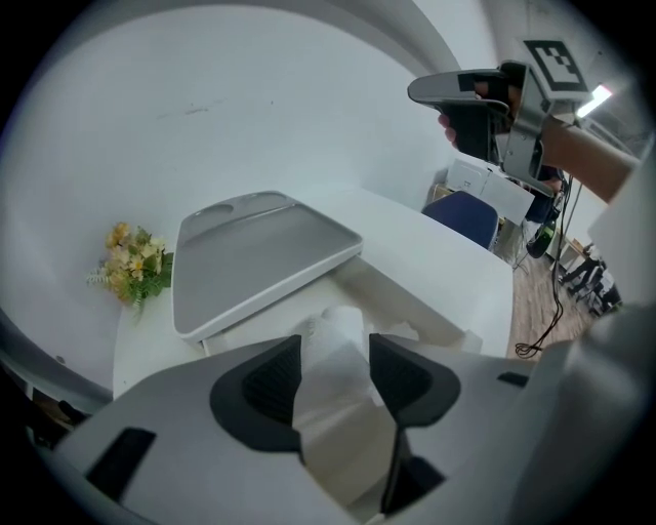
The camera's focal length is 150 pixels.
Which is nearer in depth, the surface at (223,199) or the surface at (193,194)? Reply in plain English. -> Of the surface at (223,199) and the surface at (193,194), the lower depth value goes to the surface at (193,194).
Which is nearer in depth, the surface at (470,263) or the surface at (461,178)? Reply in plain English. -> Of the surface at (470,263) and the surface at (461,178), the lower depth value goes to the surface at (470,263).
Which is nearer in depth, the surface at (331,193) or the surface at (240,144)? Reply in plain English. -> Of the surface at (331,193) and the surface at (240,144), the lower depth value goes to the surface at (240,144).
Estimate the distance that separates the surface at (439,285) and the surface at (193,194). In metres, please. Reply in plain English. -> The estimated distance from the surface at (193,194) to the surface at (439,285) is 0.548m.
